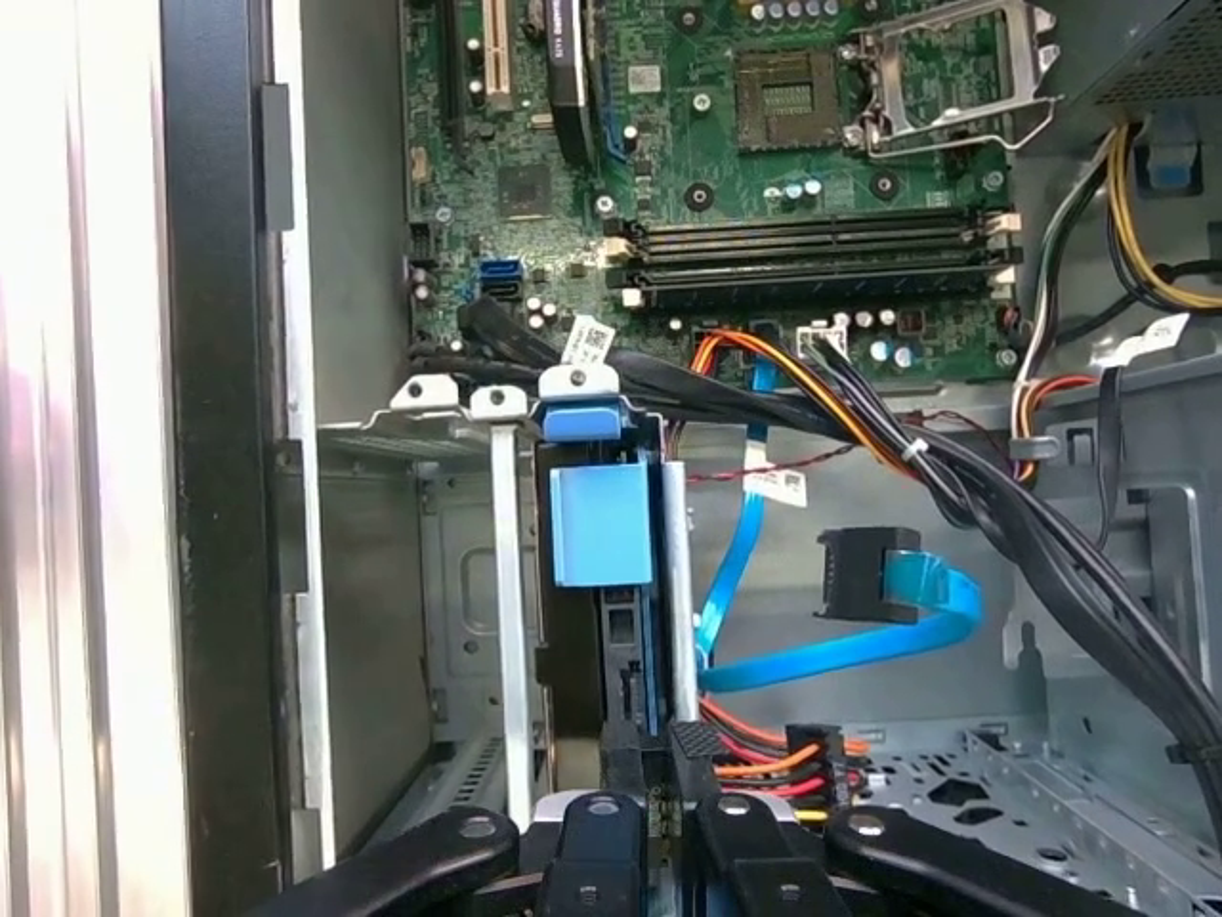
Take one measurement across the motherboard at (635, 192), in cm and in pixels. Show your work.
True span: about 24.3 cm
Opposite edges: (409, 192), (1009, 192)
Span in the image = 1009 - 409 = 600 px
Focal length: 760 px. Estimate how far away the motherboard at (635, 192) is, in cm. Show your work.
Distance from the camera = focal length * true span / span in the image = 760 * 24.3 / 600 = 30.8 cm
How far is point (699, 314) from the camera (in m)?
0.302
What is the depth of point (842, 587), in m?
0.187
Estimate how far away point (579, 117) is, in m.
0.250
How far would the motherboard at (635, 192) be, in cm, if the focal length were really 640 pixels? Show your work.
Distance from the camera = focal length * true span / span in the image = 640 * 24.3 / 600 = 25.9 cm
